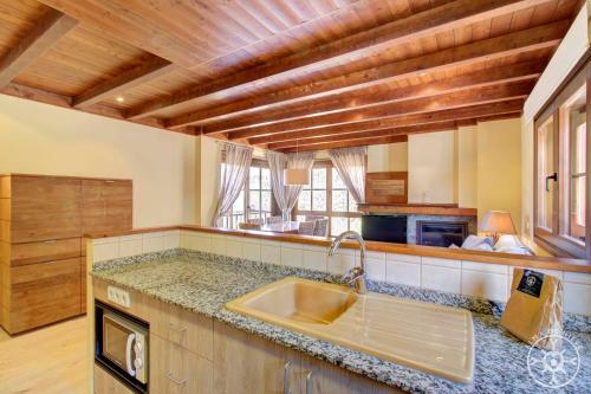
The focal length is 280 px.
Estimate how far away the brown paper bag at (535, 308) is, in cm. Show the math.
Opposite edges: (530, 268), (530, 345)
Real size ≈ 25.2 cm
Apparent size = 345 - 268 = 77 px
Distance = focal length × real size / apparent size = 280 × 25.2 / 77 = 91.6 cm
